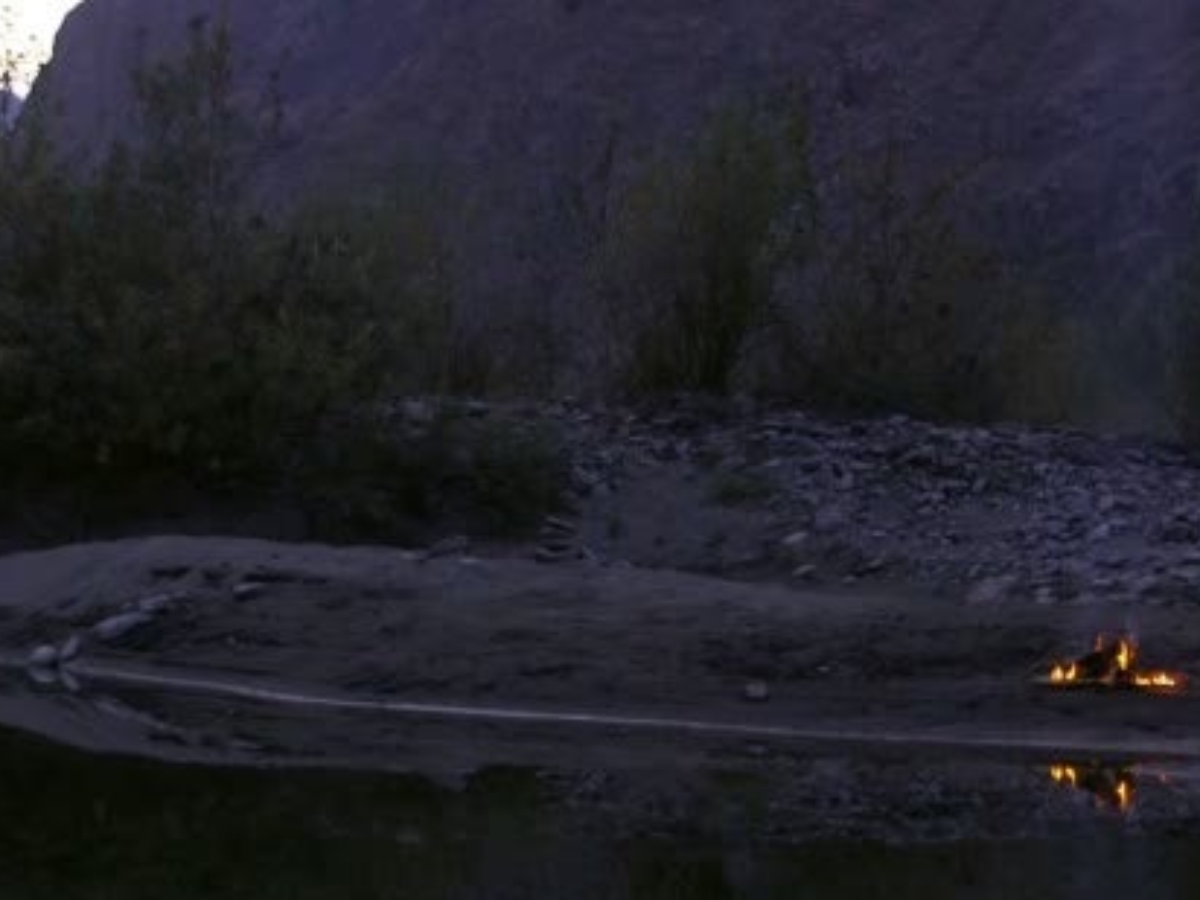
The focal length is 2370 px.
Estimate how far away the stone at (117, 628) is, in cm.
1422.7
